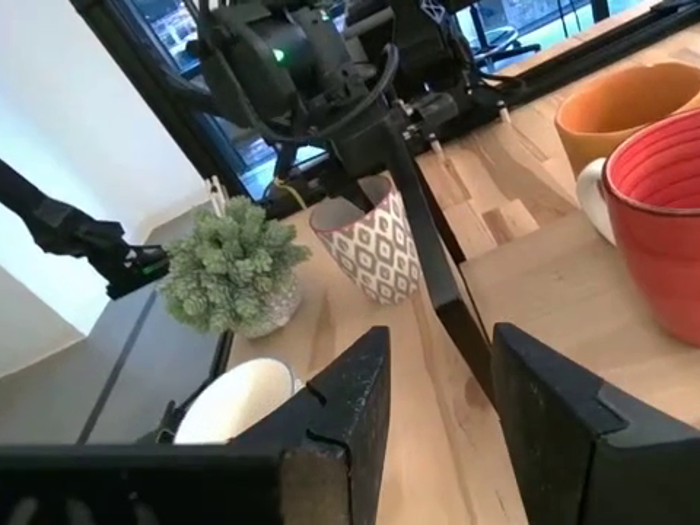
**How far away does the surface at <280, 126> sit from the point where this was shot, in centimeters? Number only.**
34.1

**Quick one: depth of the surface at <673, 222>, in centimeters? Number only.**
18.6

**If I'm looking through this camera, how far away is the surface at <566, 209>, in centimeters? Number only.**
45.1

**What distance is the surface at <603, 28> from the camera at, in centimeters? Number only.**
70.8

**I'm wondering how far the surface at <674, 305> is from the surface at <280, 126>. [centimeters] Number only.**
26.9

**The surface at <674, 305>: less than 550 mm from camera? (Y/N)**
Y

